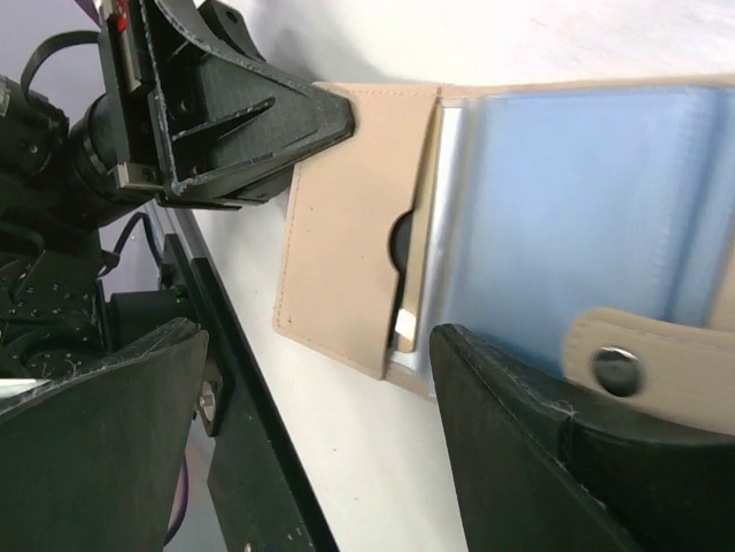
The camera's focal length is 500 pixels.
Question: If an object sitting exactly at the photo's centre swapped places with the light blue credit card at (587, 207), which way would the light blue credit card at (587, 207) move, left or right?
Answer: Left.

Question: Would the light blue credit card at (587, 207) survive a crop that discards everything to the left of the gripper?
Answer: Yes.

